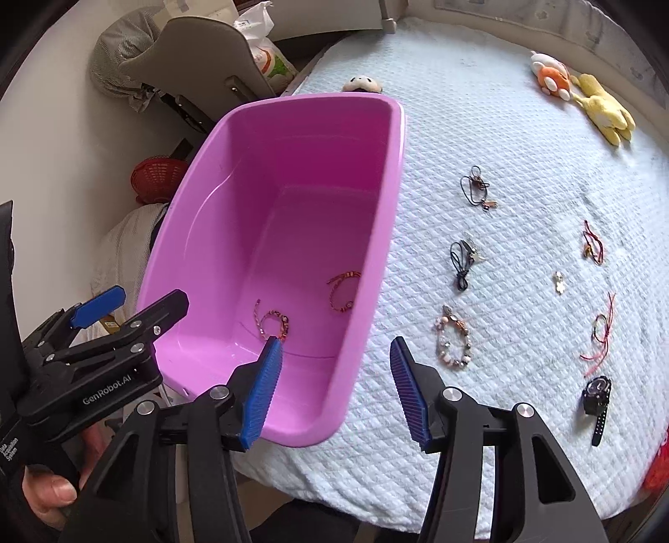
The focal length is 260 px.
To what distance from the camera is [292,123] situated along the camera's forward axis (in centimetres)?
28.9

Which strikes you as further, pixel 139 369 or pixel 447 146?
pixel 447 146

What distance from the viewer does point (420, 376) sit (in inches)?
3.58

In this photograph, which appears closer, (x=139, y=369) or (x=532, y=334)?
(x=139, y=369)

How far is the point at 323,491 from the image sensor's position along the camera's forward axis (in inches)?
11.59

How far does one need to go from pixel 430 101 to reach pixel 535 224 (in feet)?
1.106

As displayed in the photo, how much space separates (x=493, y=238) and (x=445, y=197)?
3.95 inches

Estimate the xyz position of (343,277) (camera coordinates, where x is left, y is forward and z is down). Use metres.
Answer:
(-0.011, 0.374, -0.011)

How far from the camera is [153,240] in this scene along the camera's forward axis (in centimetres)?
60.7

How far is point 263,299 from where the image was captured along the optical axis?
15.54 inches

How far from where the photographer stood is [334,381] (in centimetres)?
16.8

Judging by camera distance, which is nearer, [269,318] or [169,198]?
[269,318]

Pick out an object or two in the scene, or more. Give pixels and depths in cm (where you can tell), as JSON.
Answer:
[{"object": "pink plastic tub", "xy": [385, 217], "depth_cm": 18.9}, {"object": "small charm", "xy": [558, 282]}, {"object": "beaded bracelet", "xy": [454, 343]}, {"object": "black watch", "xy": [598, 397]}, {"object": "pale blue quilted blanket", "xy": [502, 125], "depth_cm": 37.5}]

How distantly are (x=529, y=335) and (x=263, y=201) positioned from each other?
1.549ft

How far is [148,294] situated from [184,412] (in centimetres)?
23.4

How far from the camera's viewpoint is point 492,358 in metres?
0.302

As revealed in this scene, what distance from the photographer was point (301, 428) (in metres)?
0.166

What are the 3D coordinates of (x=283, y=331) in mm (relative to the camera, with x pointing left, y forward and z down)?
(78, 374, 68)
